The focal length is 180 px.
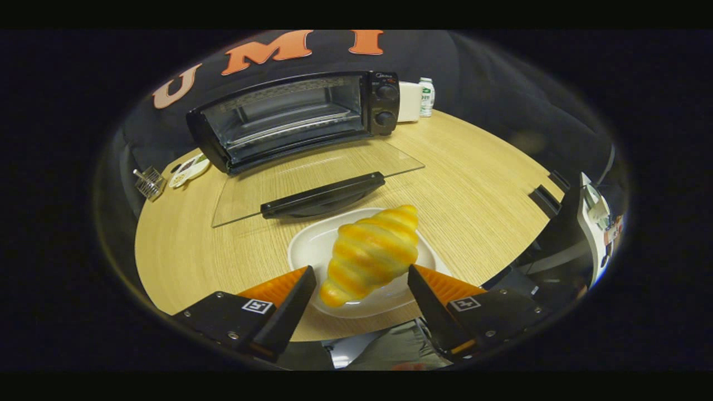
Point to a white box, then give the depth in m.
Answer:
(409, 101), 0.364 m

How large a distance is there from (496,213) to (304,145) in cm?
34.8

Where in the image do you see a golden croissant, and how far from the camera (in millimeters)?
[370, 253], 134 millimeters

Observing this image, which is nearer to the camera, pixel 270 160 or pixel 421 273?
pixel 421 273

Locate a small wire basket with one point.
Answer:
(149, 182)

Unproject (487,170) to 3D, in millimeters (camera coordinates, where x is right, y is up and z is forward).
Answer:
(247, 85, 288)

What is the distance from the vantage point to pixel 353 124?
0.304 m

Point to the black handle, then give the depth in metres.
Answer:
(323,195), 0.194 metres

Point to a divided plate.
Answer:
[189, 169]

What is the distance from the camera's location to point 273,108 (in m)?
0.388

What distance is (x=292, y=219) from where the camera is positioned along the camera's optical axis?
0.710 feet

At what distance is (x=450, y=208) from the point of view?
0.225 meters

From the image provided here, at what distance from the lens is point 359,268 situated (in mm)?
133

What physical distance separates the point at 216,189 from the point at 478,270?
43.9 cm

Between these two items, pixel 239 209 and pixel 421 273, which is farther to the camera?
pixel 239 209

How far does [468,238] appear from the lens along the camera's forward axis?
0.197 metres

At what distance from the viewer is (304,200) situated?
19.1 cm

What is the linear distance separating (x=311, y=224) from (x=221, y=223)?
0.142 meters

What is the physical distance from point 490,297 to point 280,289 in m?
0.133

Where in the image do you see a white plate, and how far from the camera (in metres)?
(303, 250), 0.194 metres

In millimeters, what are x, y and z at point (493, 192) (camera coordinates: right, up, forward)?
(223, 30, 249)

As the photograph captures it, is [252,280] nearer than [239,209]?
Yes

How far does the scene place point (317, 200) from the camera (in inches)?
7.72
